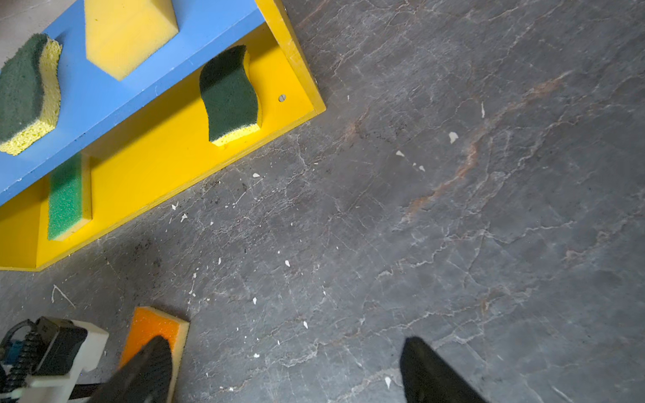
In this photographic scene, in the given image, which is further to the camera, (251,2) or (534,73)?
(534,73)

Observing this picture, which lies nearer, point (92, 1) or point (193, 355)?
point (92, 1)

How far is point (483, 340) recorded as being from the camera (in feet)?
0.789

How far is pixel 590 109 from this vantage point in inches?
10.11

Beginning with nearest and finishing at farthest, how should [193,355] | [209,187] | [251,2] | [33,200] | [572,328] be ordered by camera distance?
[251,2]
[572,328]
[193,355]
[209,187]
[33,200]

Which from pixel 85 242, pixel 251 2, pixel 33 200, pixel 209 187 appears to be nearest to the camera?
pixel 251 2

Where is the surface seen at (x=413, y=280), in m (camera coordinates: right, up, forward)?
(0.075, -0.063, 0.263)

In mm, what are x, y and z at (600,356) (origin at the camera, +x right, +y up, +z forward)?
(181, -94, 222)

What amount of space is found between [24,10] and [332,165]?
573 mm

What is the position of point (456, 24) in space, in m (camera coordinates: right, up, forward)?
(0.135, 0.172, 0.306)

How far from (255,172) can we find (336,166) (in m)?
0.100

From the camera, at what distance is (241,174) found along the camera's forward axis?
13.43 inches

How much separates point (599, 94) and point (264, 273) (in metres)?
0.323

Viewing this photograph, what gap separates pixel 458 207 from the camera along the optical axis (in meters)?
0.266

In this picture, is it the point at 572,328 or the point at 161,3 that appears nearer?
the point at 161,3

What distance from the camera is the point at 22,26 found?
1.367 feet

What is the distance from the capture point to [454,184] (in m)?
0.272

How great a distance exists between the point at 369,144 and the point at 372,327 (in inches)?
6.41

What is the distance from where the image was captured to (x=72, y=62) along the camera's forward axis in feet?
0.866

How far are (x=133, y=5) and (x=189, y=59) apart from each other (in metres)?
0.055

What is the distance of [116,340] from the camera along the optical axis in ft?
1.106

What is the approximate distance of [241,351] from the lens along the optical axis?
289mm

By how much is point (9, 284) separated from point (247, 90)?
52.2cm
